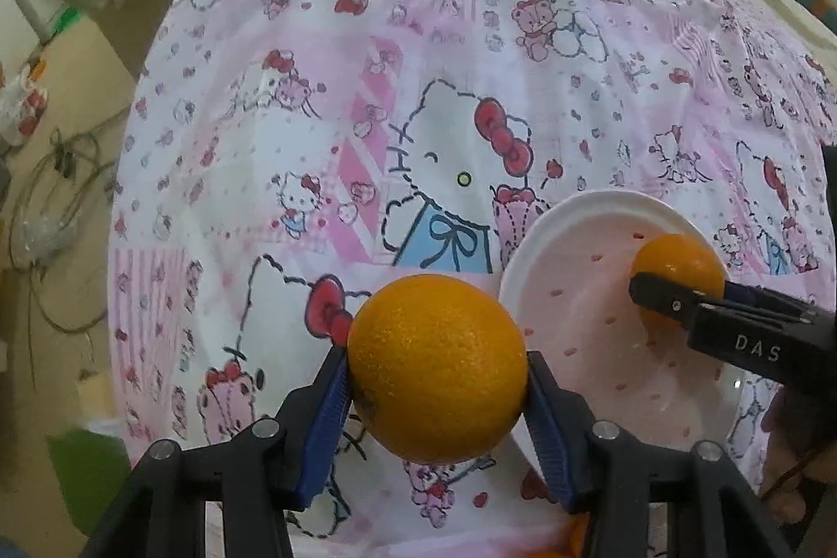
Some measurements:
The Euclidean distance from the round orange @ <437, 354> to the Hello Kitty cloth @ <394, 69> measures 20.9 centimeters.
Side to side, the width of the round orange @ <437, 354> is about 5.0 centimeters.
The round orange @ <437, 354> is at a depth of 9.3 centimeters.
